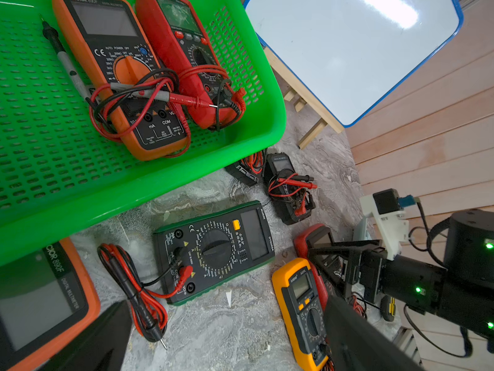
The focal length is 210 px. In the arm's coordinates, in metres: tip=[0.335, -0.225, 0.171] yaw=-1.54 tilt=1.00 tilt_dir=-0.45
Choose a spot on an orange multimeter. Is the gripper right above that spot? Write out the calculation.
Orange multimeter: pixel (32, 304)
Where the gripper would land: (146, 291)
Gap right in the picture ≈ -0.078 m
Gap up in the picture ≈ -0.004 m
Picture right, in the arm's axes = (cos(yaw), sin(yaw)) = (cos(-1.54), sin(-1.54)) = (0.031, -1.000)
Picture up, in the arm's axes = (-sin(yaw), cos(yaw)) = (1.000, 0.031)
Move = gap right × picture right + gap up × picture up = -0.078 × (0.031, -1.000) + (-0.004) × (1.000, 0.031) = (-0.006, 0.078) m
Goal = tip + move = (0.335, -0.225) + (-0.006, 0.078) = (0.329, -0.147) m
Distance to move = √((-0.006)² + 0.078²) = 0.078 m
Lined up (within 0.02 m)? 0.078 ≥ 0.02, so no
